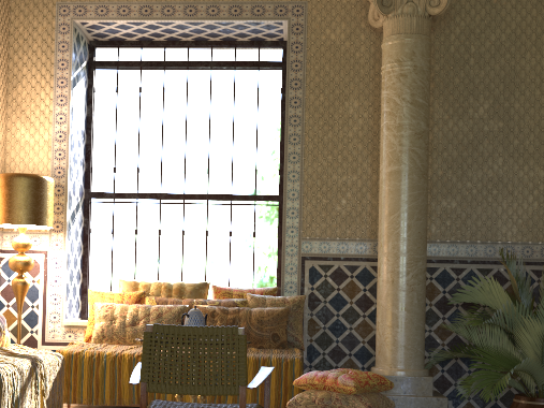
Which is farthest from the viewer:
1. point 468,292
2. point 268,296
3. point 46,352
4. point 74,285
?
point 74,285

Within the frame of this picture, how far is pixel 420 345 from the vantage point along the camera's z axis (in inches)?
439

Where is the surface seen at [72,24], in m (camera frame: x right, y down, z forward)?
(-2.62, -2.35, 12.53)

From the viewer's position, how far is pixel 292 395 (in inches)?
419

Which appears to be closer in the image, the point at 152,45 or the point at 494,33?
the point at 494,33

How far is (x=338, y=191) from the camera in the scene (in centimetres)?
1220

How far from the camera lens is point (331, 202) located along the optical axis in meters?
12.2

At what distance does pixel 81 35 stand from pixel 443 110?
4.93 meters

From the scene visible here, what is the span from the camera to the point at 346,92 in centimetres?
1233

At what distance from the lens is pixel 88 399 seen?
421 inches

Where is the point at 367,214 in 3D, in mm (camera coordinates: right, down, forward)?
(1203, 136, 12151)

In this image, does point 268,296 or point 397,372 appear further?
point 268,296

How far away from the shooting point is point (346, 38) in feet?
40.7

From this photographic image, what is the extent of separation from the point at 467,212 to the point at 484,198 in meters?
0.27

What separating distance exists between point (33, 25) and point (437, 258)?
19.9ft

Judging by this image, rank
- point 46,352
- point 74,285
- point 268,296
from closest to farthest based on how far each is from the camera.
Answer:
point 46,352 < point 268,296 < point 74,285

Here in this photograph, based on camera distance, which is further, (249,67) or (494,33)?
(249,67)

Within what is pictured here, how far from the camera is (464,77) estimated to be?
484 inches

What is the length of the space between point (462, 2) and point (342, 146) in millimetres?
2356

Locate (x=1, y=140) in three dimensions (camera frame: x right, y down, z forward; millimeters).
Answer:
(-3506, -829, 12222)

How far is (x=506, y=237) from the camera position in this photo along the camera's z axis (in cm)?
1207

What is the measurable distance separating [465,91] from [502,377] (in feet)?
13.4

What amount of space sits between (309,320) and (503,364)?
9.40 feet
